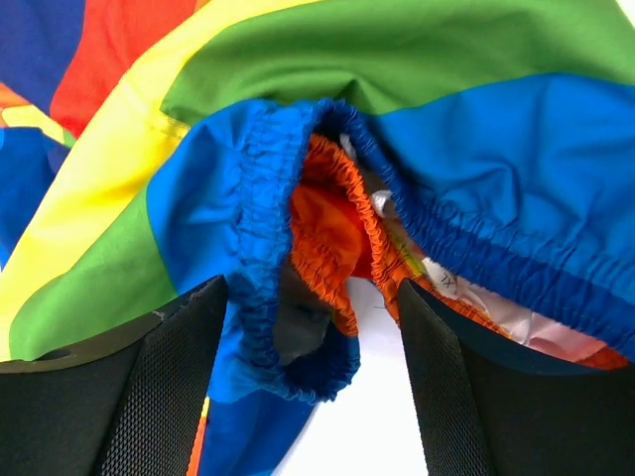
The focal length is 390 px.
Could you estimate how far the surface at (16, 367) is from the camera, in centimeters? I'd estimate 7 cm.
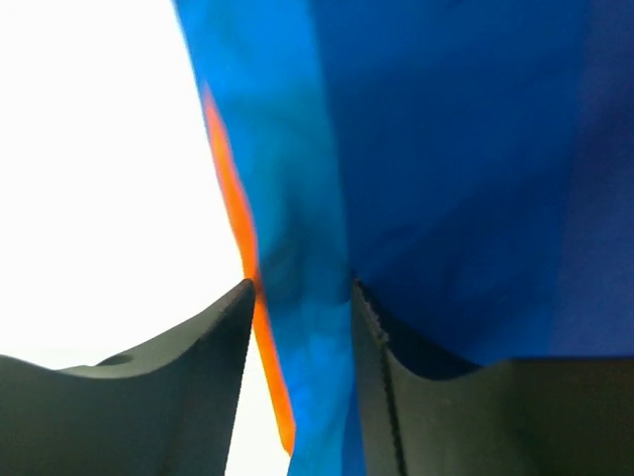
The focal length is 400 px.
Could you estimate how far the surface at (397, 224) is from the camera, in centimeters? I'd estimate 13 cm.
